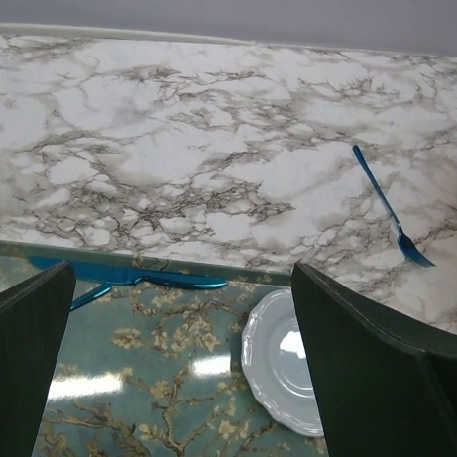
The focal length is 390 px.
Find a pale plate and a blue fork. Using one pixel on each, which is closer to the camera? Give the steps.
Pale plate: pixel (274, 355), depth ≈ 40.6 cm
Blue fork: pixel (406, 246), depth ≈ 53.0 cm
Compare the depths: 40.6 < 53.0
Closer: pale plate
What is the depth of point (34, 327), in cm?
11.5
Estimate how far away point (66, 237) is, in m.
0.438
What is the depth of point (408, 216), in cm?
55.9
